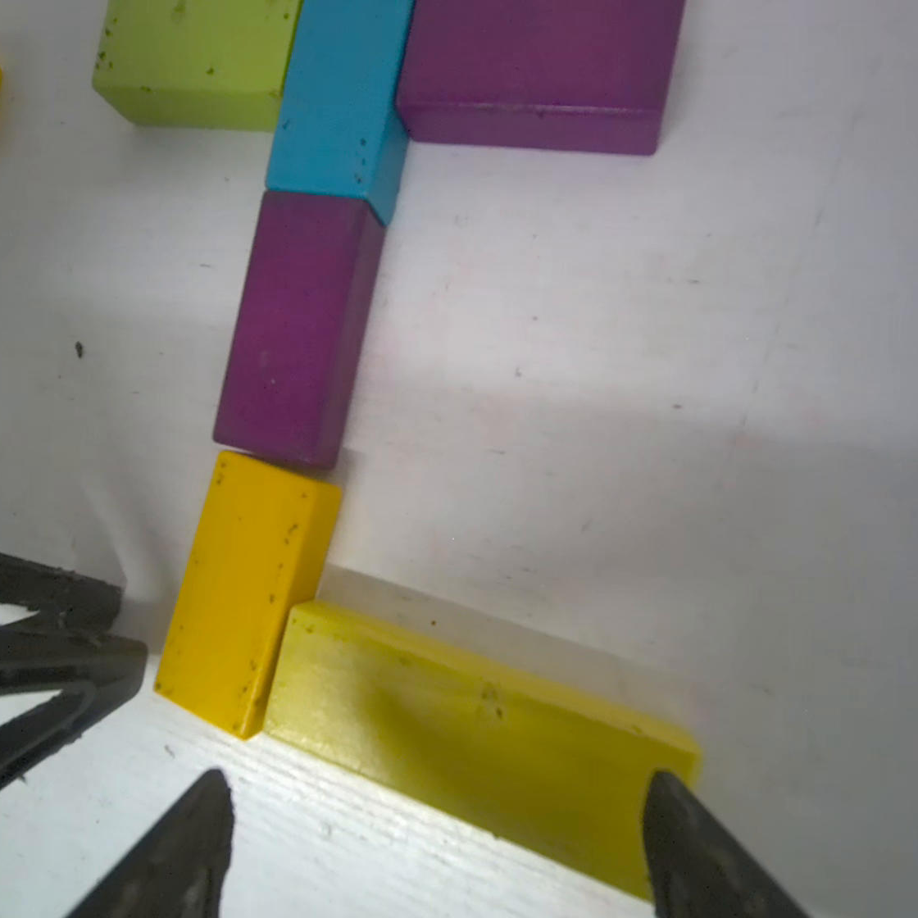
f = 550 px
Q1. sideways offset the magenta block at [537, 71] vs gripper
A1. 0.023 metres right, roughly.

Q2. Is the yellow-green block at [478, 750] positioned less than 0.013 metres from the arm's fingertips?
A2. Nope

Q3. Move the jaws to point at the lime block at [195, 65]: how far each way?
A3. You'd go 0.061 metres left and 0.115 metres up.

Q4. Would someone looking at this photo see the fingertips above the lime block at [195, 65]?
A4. Nope.

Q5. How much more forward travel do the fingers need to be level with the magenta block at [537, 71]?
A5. The magenta block at [537, 71] is 0.080 metres ahead.

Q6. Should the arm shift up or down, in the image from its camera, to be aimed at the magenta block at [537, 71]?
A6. The gripper should go up.

